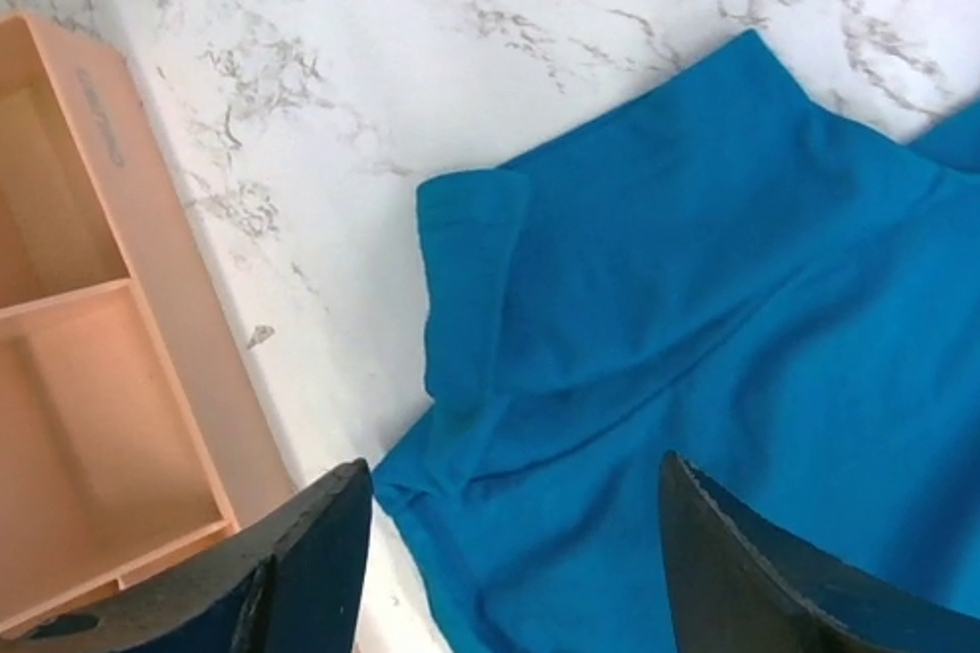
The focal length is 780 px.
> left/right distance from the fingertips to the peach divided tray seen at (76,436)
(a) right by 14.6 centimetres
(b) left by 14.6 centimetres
b
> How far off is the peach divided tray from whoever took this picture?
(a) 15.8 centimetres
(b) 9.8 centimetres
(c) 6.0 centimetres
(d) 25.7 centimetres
d
